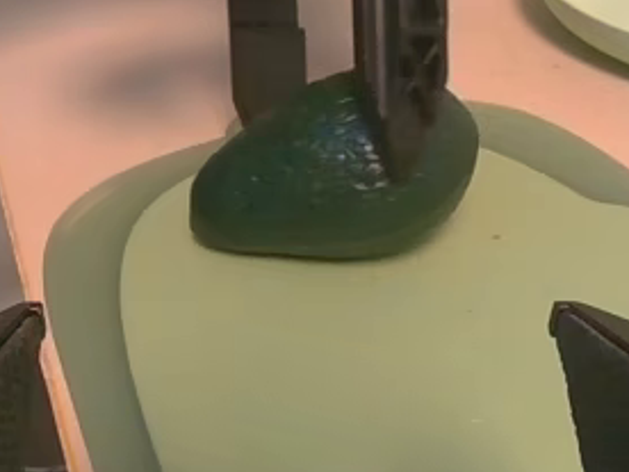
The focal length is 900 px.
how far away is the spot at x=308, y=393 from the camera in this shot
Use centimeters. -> 24 centimeters
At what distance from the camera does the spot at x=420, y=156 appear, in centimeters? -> 27 centimeters
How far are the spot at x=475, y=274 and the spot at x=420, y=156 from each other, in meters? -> 0.04 meters
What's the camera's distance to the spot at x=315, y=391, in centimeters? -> 24 centimeters
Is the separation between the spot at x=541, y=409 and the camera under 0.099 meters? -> No
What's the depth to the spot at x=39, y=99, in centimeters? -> 35 centimeters
